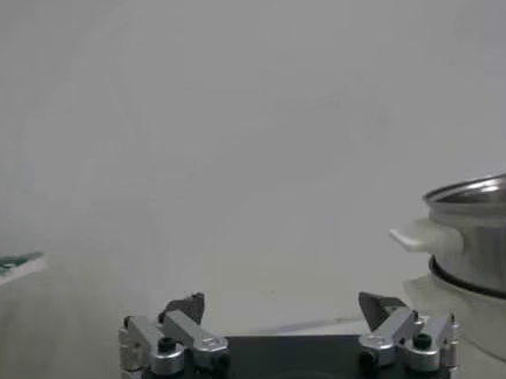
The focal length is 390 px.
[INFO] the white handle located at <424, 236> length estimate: 2.7 inches
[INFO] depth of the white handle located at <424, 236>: 13.2 inches
